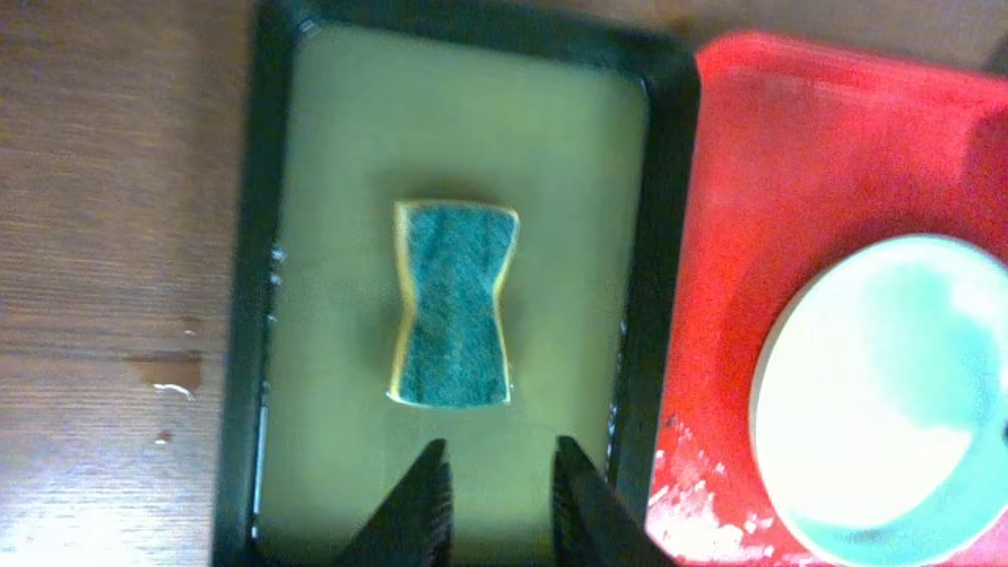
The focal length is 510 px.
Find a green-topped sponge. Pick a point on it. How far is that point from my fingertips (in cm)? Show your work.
Where the fingertips would meet: at (499, 465), depth ≈ 9.5 cm
Green-topped sponge: at (457, 237), depth ≈ 23.0 cm
Ahead = object depth - fingertip depth = 23.0 - 9.5 = 13.5 cm
Right of the fingertips ≈ -2.0 cm
Down from the fingertips ≈ -5.5 cm
Distance = √(ahead² + right² + down²) = √(13.5² + (-2.0)² + (-5.5)²) = 14.7 cm
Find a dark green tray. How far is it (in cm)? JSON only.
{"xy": [512, 29], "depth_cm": 23.3}
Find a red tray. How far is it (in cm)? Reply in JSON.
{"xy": [852, 140], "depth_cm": 28.8}
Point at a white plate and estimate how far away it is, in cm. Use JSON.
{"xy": [879, 407], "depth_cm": 30.0}
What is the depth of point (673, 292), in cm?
23.6
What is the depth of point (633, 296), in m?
0.265
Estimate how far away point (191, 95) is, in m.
0.231
